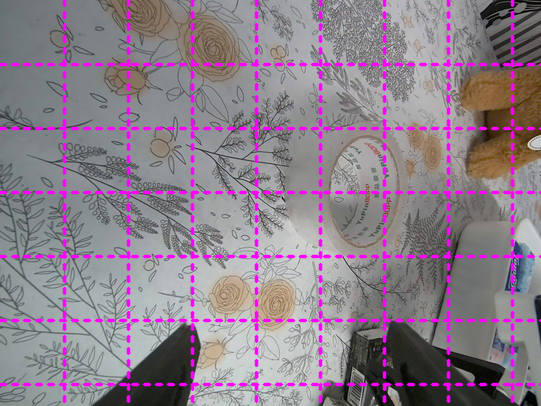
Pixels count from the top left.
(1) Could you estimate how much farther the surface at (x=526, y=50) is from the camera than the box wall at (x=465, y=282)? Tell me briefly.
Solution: by 50 mm
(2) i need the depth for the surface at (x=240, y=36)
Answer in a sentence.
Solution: The surface at (x=240, y=36) sits about 165 mm away.
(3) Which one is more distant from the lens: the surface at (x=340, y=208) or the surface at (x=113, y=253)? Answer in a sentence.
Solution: That's the surface at (x=340, y=208).
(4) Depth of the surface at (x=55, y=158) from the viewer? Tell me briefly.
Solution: Around 127 mm.
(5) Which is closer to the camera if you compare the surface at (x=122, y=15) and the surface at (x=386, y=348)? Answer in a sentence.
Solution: The nearer one is the surface at (x=386, y=348).
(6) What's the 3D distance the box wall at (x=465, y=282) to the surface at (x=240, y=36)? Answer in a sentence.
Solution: It comes to 374 mm.
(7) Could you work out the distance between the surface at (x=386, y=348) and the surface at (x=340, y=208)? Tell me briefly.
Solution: Close to 145 mm.
